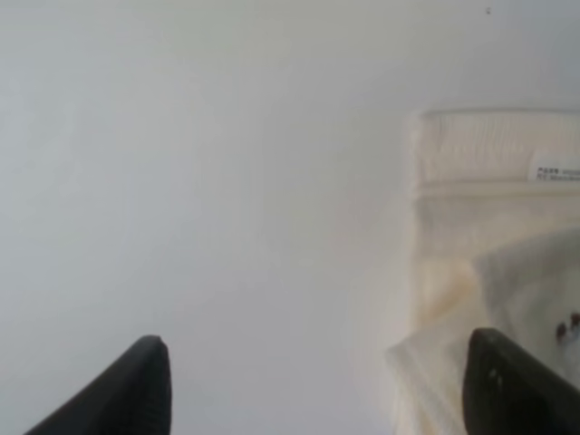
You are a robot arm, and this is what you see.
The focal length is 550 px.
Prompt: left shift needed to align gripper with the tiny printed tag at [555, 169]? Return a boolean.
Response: false

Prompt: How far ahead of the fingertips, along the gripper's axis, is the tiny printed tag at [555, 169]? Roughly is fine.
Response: Measured along the approach axis, the fingertips are short of the tiny printed tag at [555, 169] by 8 centimetres.

